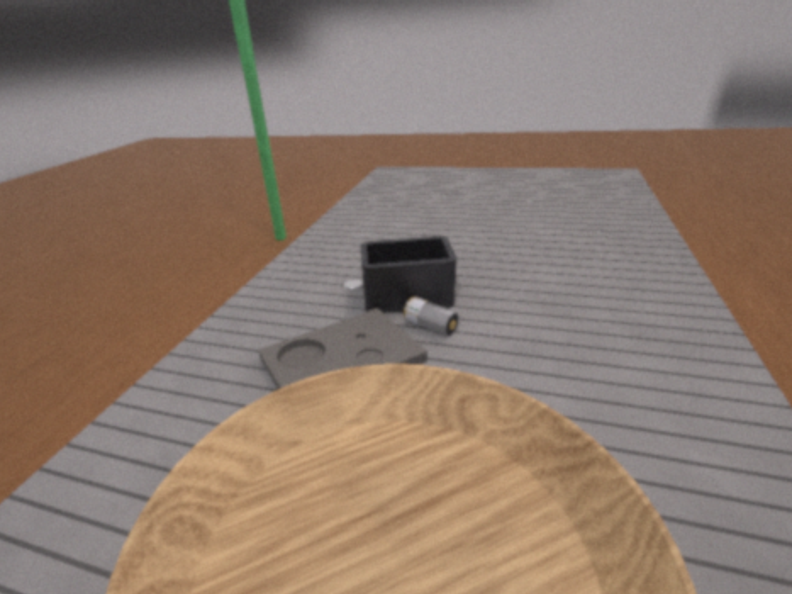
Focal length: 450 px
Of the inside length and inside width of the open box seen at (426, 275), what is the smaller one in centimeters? 5.7
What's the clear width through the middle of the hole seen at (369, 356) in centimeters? 2.6
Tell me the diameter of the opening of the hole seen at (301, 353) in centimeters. 4.6
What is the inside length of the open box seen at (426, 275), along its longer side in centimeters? 8.6
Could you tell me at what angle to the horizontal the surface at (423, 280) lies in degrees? 90
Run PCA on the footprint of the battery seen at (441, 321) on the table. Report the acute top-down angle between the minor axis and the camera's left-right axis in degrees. 50
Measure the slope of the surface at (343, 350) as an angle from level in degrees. 0
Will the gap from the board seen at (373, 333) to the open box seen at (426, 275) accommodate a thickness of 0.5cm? Yes.
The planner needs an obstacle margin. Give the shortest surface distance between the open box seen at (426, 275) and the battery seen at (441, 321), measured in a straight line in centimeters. 0.8
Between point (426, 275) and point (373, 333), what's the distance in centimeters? 8.6
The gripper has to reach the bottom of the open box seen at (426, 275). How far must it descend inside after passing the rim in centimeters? 5.0
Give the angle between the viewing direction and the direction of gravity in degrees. 60
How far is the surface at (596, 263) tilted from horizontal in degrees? 0
